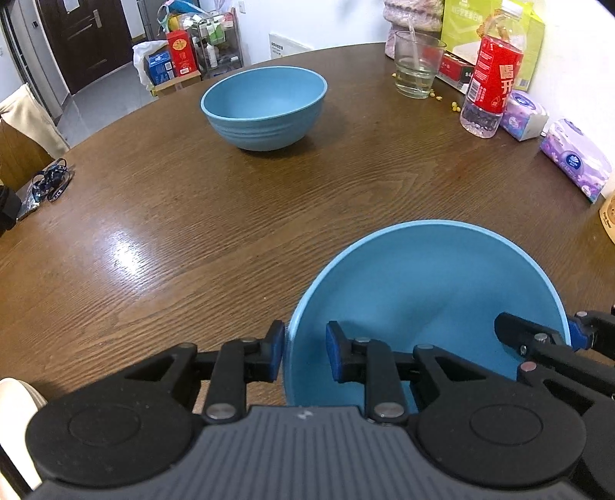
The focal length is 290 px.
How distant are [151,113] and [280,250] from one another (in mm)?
408

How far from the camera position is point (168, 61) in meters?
1.317

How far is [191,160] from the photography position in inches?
13.31

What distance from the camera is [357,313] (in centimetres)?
17.0

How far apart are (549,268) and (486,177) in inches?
5.62

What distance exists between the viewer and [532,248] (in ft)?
0.829

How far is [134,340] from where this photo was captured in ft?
0.712

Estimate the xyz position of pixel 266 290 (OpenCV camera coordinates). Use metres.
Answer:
(-0.035, 0.029, 0.241)

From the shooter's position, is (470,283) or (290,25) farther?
(290,25)

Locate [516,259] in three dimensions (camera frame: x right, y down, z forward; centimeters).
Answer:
(11.4, 0.2, 12.7)

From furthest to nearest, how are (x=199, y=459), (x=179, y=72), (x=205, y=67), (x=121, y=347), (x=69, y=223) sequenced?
(x=205, y=67) → (x=179, y=72) → (x=69, y=223) → (x=121, y=347) → (x=199, y=459)

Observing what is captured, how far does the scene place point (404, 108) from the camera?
1.288 ft

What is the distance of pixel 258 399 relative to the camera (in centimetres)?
19.4

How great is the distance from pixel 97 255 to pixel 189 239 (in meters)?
0.127

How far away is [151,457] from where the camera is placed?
0.039 m

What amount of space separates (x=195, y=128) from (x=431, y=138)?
0.344 m

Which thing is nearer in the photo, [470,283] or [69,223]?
[470,283]

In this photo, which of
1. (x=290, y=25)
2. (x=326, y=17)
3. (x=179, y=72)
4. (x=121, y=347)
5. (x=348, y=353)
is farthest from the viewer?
(x=179, y=72)

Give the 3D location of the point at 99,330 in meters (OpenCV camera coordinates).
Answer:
(-0.206, 0.073, 0.221)

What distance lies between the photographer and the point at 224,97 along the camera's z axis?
1.069ft

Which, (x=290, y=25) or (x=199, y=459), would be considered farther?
(x=290, y=25)

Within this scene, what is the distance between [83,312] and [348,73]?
0.569m

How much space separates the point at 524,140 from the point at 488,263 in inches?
15.94
